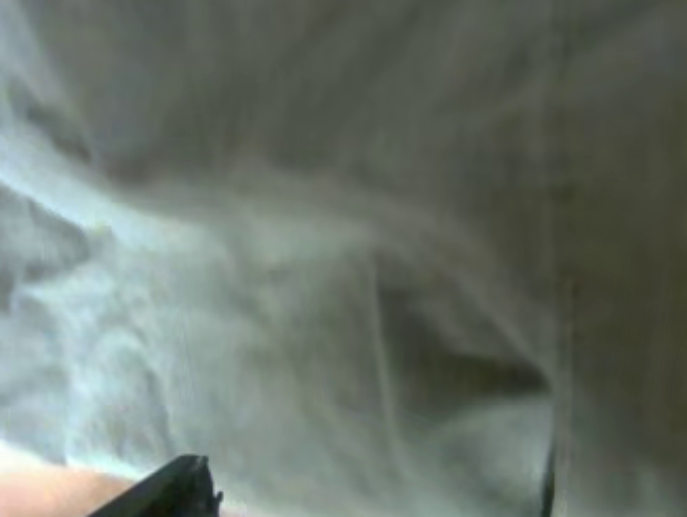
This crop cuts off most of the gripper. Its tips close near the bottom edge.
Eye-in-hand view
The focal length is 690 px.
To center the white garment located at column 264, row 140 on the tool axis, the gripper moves 1.1in to the left and 1.6in up.
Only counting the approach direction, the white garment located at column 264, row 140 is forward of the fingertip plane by 1.2in.
